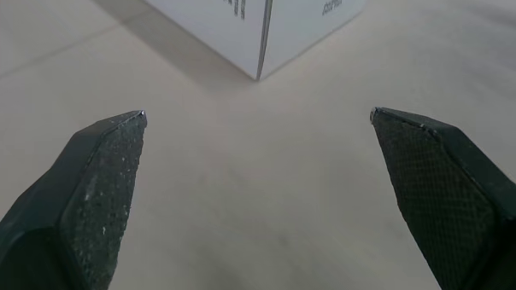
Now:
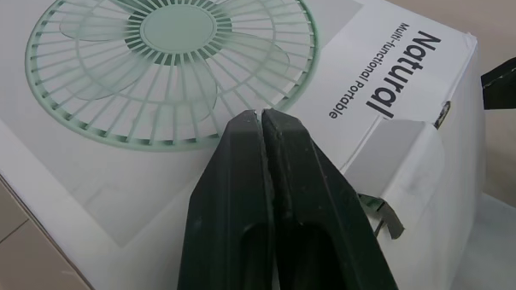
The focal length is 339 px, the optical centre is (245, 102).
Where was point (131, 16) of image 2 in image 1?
out of view
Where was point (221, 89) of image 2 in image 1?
out of view
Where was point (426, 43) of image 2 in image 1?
out of view
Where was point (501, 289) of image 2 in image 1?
[402, 61]
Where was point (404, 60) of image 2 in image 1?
out of view
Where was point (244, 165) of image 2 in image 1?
on the gripper
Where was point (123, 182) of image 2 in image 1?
out of view
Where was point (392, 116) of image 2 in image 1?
out of view
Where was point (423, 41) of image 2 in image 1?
out of view
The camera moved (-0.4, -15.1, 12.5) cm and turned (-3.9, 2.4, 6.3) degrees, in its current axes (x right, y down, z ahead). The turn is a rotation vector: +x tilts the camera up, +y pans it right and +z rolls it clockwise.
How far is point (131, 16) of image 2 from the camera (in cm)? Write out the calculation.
In image 1: out of view, so can't triangulate
Estimated depth ≈ 13.6 cm
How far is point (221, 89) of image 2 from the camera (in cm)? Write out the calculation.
In image 1: out of view, so can't triangulate
Estimated depth ≈ 11.4 cm
